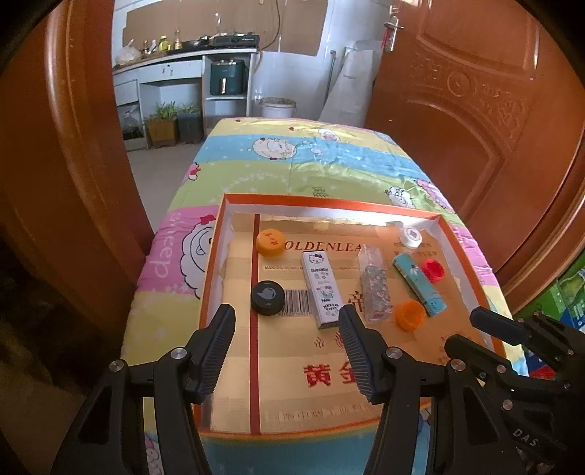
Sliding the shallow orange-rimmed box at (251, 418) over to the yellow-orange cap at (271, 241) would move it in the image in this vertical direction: up.
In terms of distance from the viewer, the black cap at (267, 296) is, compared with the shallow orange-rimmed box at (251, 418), farther.
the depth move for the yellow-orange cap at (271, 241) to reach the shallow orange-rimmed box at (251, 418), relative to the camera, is closer
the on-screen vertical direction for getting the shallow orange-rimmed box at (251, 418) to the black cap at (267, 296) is up
